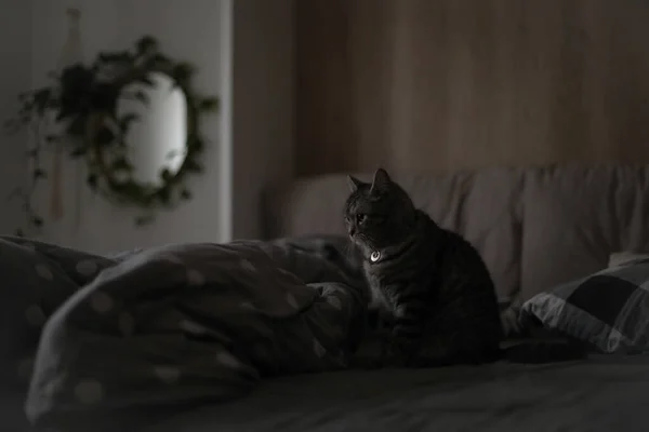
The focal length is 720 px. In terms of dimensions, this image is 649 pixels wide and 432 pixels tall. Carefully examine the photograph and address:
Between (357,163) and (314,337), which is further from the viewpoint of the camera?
(357,163)

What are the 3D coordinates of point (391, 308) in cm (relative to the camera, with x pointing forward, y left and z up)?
(150, -14, -19)

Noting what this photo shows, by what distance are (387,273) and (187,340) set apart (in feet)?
1.93

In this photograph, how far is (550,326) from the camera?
157 centimetres

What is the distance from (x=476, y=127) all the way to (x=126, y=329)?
171 cm

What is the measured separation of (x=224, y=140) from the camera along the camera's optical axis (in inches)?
104

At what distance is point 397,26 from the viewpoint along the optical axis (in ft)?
8.55

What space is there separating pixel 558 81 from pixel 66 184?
2.02m

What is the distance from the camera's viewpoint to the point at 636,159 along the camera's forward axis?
2141 mm

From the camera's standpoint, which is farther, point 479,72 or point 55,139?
point 55,139

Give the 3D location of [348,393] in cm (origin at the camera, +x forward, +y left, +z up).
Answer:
(104, -4, -26)

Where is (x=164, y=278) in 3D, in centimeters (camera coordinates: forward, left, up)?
(105, 23, -9)

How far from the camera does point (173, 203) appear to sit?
2816 mm

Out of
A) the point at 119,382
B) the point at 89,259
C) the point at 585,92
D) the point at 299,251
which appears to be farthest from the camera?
the point at 585,92

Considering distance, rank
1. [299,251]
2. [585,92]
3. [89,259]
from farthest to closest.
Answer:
[585,92] > [299,251] > [89,259]

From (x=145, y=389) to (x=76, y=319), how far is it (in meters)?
0.13

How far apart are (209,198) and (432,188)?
0.94 m

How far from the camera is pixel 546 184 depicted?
6.59ft

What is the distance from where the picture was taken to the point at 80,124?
9.71 feet

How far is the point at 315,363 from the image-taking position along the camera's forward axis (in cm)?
120

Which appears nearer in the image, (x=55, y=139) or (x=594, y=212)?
(x=594, y=212)

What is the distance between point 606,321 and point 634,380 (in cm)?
38

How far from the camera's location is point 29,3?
3189 mm
